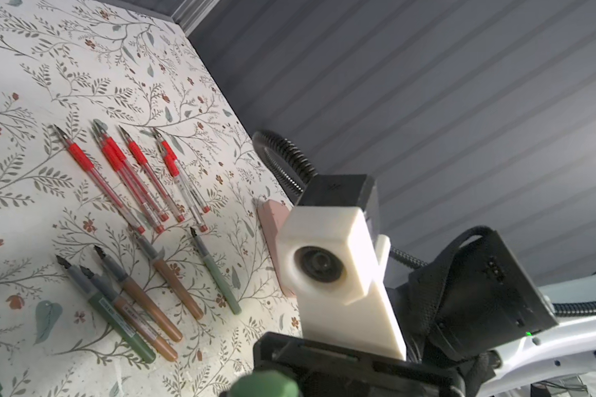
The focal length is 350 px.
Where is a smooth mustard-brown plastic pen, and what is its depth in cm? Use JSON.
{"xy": [113, 266], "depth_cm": 33.4}
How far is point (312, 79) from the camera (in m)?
0.743
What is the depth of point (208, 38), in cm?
80.1
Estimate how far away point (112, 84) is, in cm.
47.4
